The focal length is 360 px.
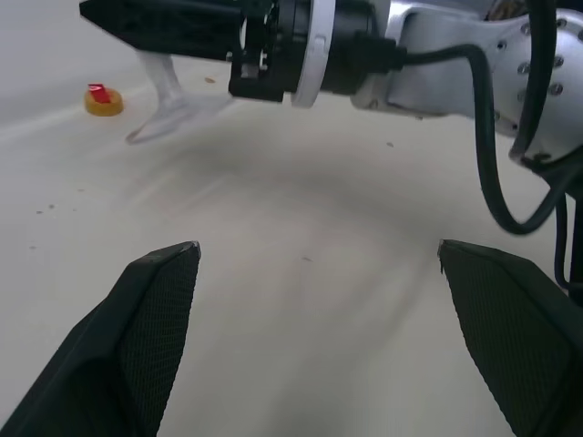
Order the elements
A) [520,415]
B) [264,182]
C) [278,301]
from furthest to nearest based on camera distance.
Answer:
[264,182] > [278,301] > [520,415]

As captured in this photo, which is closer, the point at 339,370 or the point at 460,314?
the point at 460,314

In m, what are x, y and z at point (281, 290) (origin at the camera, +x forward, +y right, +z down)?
(0.217, -0.006, 0.043)

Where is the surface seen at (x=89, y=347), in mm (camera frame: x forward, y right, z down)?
(59, -33, 21)

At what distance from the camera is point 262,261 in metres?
0.230

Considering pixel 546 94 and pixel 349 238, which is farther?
pixel 349 238

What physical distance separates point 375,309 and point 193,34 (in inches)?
7.02

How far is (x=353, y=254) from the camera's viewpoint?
0.822ft

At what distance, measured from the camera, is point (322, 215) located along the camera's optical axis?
273mm

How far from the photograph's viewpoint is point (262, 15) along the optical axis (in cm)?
16.1

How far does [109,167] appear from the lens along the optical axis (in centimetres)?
26.3

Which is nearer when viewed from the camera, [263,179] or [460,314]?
[460,314]

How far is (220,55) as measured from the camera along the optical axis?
0.553 ft

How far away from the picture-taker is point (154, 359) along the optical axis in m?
0.070

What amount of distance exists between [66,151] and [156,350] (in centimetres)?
25.3

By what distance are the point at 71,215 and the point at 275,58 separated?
163mm

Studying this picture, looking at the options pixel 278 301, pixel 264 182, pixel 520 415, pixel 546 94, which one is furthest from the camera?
pixel 264 182

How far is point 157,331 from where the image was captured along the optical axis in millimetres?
72

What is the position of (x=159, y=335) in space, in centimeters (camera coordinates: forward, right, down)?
(7.3, -2.7, 2.4)

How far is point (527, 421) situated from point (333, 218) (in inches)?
8.33

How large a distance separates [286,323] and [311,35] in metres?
0.147

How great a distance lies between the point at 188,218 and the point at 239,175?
6.0 centimetres

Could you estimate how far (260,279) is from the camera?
0.219 meters
